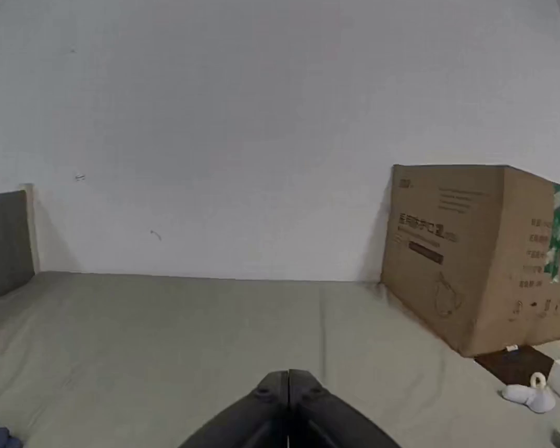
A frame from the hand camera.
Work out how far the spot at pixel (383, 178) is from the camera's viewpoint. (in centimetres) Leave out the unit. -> 113.2
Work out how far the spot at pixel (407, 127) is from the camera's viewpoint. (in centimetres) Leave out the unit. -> 109.8
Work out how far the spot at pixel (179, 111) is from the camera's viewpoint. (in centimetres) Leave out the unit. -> 100.9
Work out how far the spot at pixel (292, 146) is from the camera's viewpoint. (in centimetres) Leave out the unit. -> 107.6
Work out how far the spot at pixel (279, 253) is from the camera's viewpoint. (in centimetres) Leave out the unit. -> 113.3
